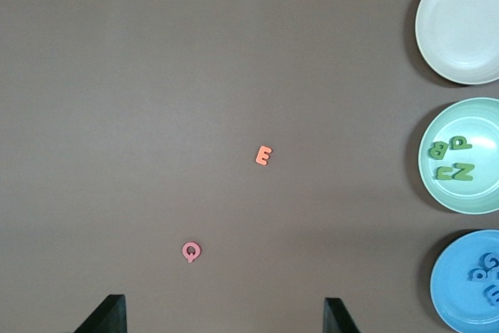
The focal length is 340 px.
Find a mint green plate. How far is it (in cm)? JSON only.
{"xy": [470, 148], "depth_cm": 58.6}
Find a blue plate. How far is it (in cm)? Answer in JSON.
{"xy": [476, 277], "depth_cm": 60.2}
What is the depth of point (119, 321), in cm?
14.4
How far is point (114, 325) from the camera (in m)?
0.137
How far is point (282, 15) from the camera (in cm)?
58.7
